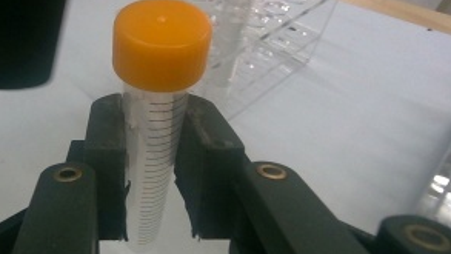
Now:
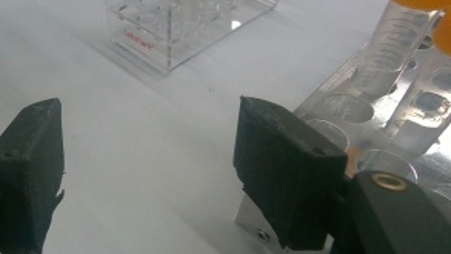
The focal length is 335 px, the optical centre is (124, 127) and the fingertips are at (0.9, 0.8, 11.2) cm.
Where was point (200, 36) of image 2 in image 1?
[234, 101]
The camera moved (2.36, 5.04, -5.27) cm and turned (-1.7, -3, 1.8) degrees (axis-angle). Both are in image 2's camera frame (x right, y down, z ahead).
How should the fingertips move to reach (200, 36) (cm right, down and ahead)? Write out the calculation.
In image 1: (234, 101)
Lens distortion: small
With the camera's turn undone = (234, 101) rotated by (1.7, 3, -1.8) degrees = (253, 87)
Disparity in x = 253 - 200 = 53 px
Pixels from centre = 253 - 124 = 129 px
Depth = (focal length · move right - pixels from centre · move ahead) / disparity = (335 · 2.36 - 129 · (-5.27)) / 53 = (790.6 - (-679.83)) / 53 = 1470.43 / 53 = 27.7 cm
Right of the camera = (x - centre x) · depth / focal length = (200 - 124) · 27.7 / 335 = 6.3 cm
Down from the camera = (y - centre y) · depth / focal length = (36 - 127) · 27.7 / 335 = -7.5 cm
Offset = (right, down, depth) - fingertips = (6.3, -7.5, 27.7) - (0.9, 0.8, 11.2) = (5.4, -8.3, 16.5) cm
Would the fingertips close on that exact spot? no
